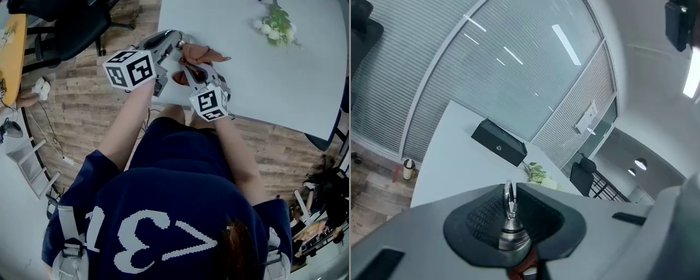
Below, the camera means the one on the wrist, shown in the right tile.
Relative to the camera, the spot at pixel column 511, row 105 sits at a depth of 87.0 cm.
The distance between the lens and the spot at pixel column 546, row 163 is 87.1 cm.
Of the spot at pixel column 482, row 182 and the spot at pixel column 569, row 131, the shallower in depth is the spot at pixel column 482, row 182.
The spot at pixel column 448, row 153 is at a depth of 26.6 cm.
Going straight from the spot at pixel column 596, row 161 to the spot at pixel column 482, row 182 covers 328.5 cm.
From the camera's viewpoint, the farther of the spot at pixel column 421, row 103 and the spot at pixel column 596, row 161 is the spot at pixel column 596, row 161.
